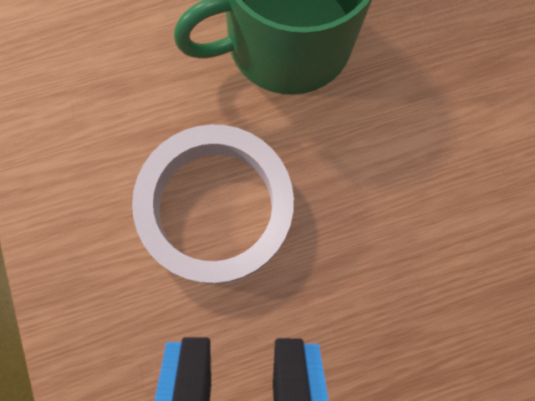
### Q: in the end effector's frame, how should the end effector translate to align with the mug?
Right 21 millimetres; up 67 millimetres

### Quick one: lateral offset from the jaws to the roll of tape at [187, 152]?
Left 38 millimetres

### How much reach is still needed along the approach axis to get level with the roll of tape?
Roughly 185 millimetres

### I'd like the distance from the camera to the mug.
Roughly 292 millimetres

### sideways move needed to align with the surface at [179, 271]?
Left 40 millimetres

